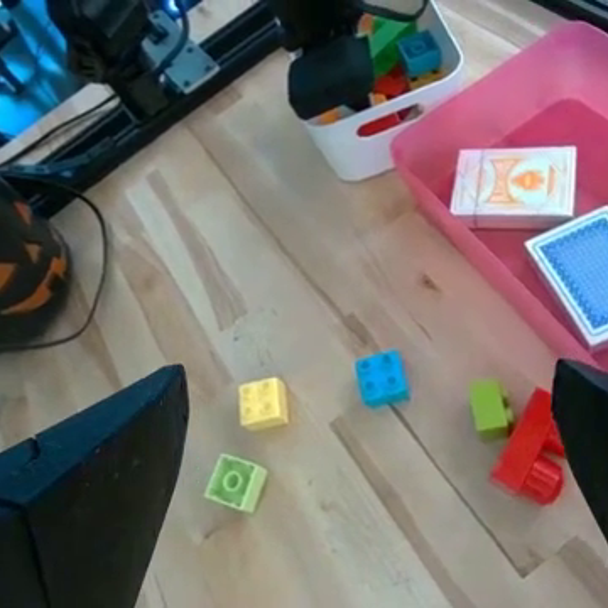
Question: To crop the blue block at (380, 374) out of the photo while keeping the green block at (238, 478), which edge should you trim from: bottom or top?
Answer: top

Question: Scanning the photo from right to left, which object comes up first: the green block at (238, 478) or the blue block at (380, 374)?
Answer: the blue block

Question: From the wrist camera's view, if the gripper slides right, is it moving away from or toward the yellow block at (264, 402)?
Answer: away from

